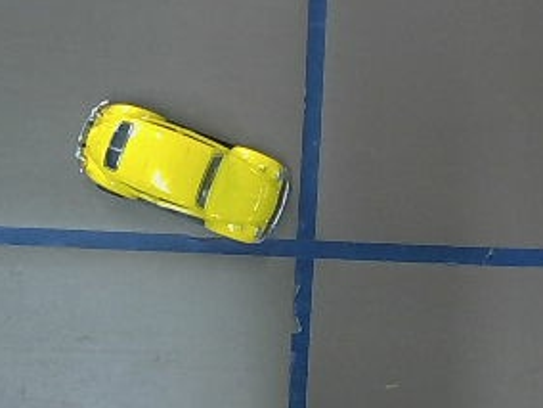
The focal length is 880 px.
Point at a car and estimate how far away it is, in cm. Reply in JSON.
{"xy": [142, 158], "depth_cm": 44.8}
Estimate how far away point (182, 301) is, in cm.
49.0
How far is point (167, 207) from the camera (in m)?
0.463
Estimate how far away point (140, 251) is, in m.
0.489
